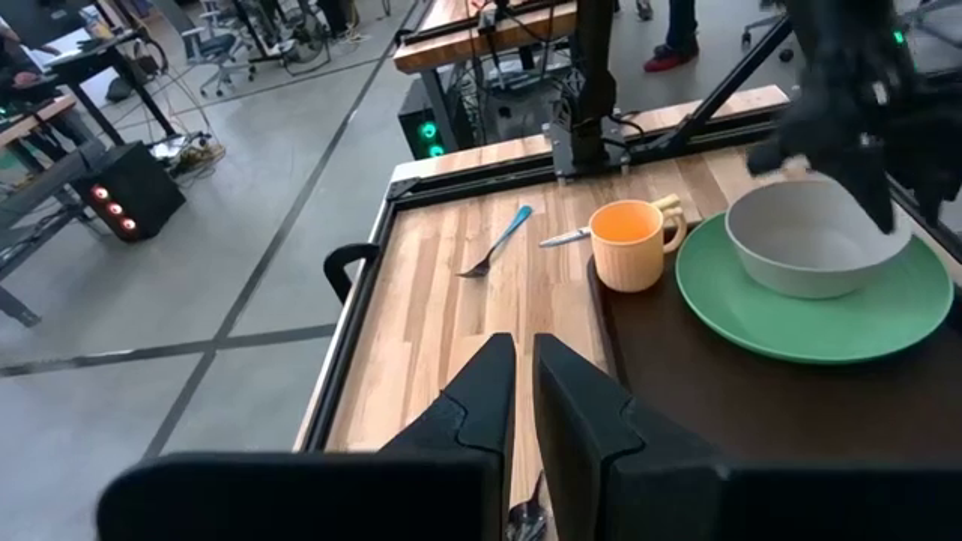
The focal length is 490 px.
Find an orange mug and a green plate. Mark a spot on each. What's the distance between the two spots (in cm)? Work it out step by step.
Orange mug: pixel (626, 224), depth ≈ 62.3 cm
Green plate: pixel (847, 329), depth ≈ 49.7 cm
Offset in the image plane ≈ 22.8 cm
Depth offset = 62.3 − 49.7 = 12.6 cm
Total distance = √(offset in the image plane² + depth offset²) = √(22.8² + 12.6²) = 26.0 cm
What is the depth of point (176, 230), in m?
3.182
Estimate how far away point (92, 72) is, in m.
3.396
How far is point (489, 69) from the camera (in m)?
3.002
